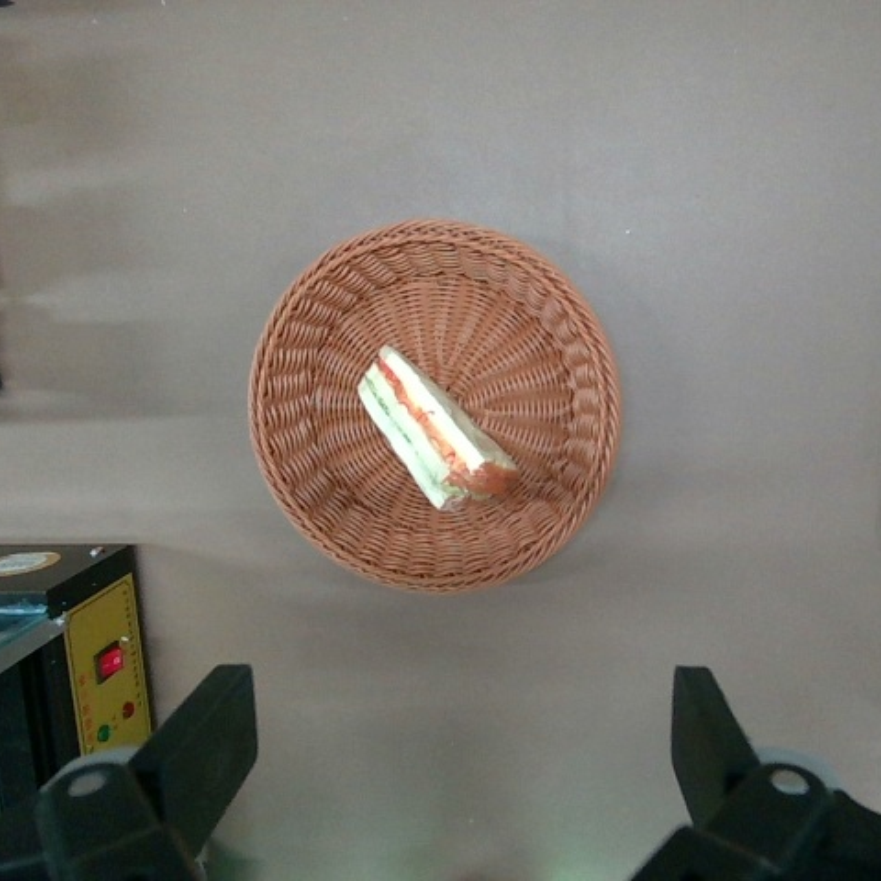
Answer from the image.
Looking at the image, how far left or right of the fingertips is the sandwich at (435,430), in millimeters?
48 millimeters to the left
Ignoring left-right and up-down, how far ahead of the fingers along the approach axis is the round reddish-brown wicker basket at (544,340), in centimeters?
44.0 centimeters
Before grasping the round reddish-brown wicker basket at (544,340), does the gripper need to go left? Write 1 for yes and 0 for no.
0
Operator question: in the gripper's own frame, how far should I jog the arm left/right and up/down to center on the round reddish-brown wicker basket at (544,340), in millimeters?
32 millimeters to the right and 71 millimeters up
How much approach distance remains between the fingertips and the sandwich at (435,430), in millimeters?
357 millimeters
